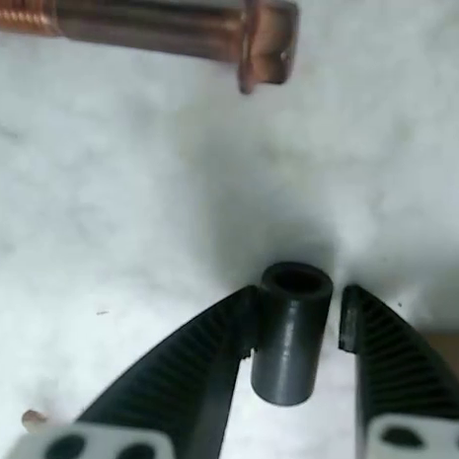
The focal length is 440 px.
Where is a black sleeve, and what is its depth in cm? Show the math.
Position in the image: (294, 346)
Endpoints: (275, 404), (301, 262)
Size in pixels = √((301 - 275)² + (404 - 262)²) = 144 px
Physical size ≈ 4.1 cm
Distance = focal length · physical size / size in pixels = 440 · 4.1 / 144 = 12.5 cm
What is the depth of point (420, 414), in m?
0.083
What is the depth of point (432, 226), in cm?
11.3
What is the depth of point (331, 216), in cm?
11.3
